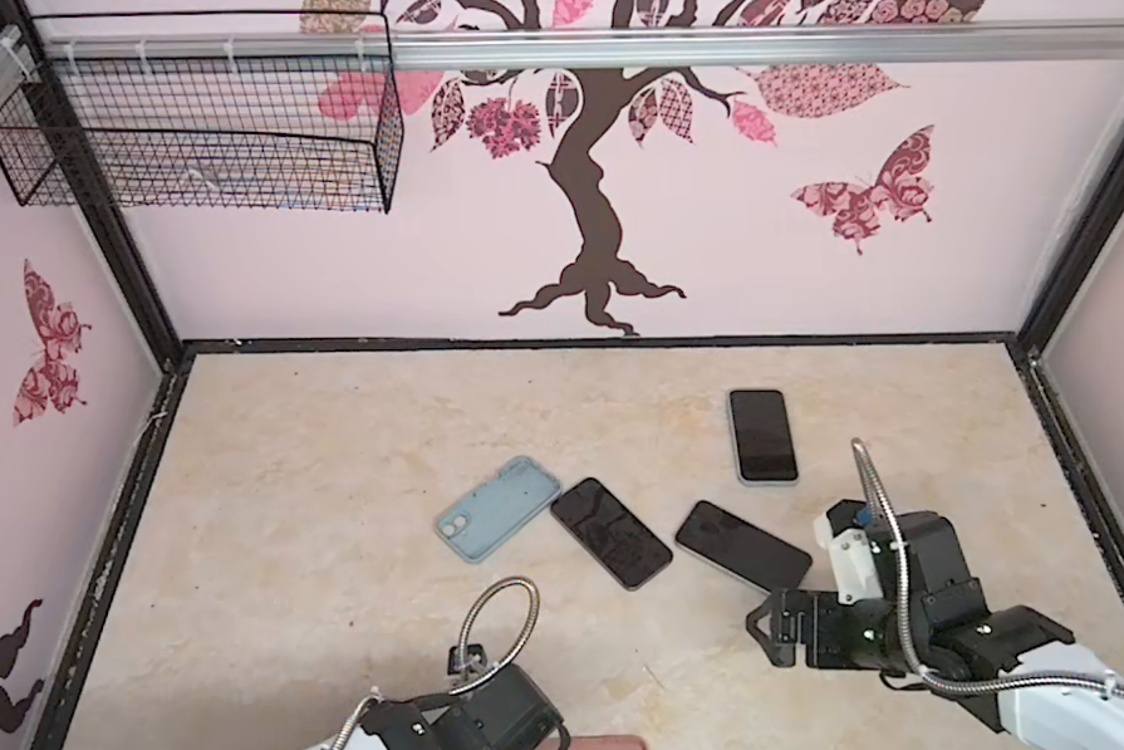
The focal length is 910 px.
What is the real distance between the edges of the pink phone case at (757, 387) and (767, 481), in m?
0.137
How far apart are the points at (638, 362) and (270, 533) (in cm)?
51.6
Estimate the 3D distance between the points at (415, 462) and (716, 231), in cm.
48.5
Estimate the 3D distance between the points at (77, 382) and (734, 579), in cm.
78.5
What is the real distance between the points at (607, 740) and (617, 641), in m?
0.109
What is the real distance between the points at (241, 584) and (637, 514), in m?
0.448
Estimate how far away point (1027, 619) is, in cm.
64.1
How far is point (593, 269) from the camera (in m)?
1.203
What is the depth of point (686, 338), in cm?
127.5
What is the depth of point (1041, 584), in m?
1.008
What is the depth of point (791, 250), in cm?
118.2
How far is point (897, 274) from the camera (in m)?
1.206
